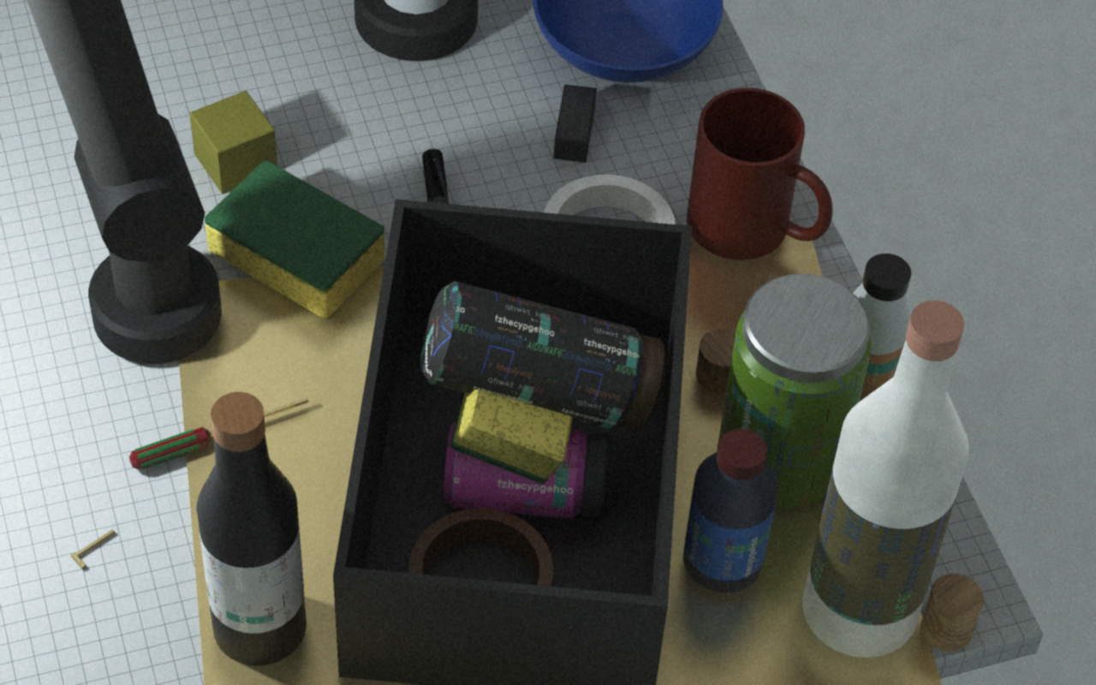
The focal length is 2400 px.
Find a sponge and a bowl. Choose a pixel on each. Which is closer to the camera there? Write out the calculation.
Sponge: pixel (295, 239), depth ≈ 169.6 cm
Bowl: pixel (628, 34), depth ≈ 188.5 cm
Depths: 169.6 < 188.5
Closer to the camera: sponge
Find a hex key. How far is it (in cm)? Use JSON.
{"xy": [90, 547], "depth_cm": 157.4}
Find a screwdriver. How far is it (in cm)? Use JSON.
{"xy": [185, 443], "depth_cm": 161.4}
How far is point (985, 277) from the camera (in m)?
2.810
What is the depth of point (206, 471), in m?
1.616
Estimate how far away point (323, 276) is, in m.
1.676
